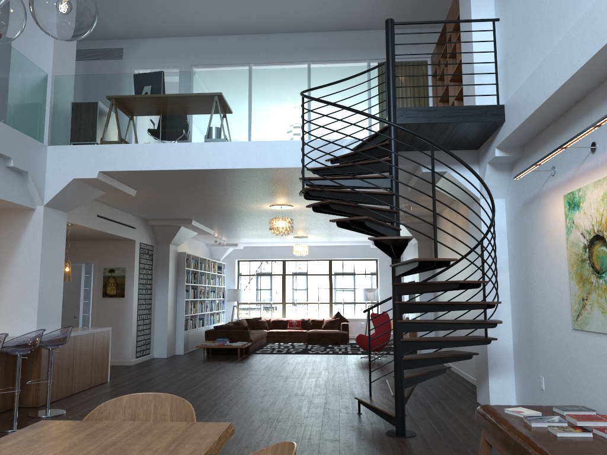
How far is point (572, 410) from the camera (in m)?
4.044
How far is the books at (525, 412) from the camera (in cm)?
405.1
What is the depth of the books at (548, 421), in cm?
373.3
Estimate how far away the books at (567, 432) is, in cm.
346.6
